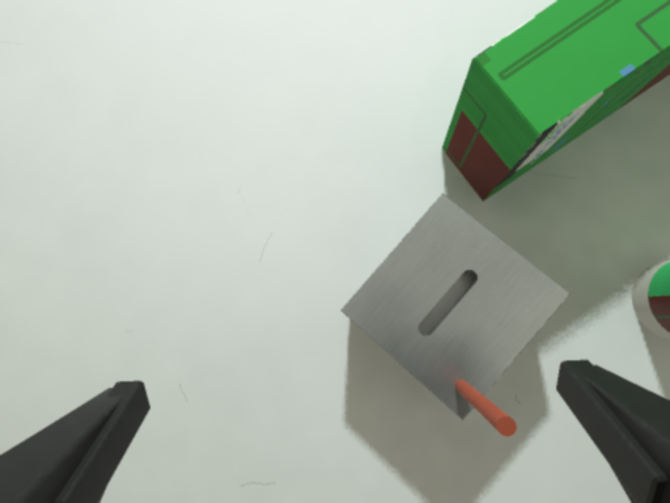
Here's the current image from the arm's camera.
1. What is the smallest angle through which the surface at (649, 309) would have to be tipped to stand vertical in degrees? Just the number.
1
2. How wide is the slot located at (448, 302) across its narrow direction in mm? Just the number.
7
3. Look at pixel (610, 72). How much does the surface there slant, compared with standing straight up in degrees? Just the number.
90
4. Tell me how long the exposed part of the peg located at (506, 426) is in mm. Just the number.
70
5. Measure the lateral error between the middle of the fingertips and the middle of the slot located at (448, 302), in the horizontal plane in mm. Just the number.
43
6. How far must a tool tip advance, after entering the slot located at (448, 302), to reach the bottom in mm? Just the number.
13
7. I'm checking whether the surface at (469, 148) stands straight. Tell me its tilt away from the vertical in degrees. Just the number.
0
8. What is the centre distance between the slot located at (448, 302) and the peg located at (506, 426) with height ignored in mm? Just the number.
36
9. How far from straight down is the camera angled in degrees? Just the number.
11
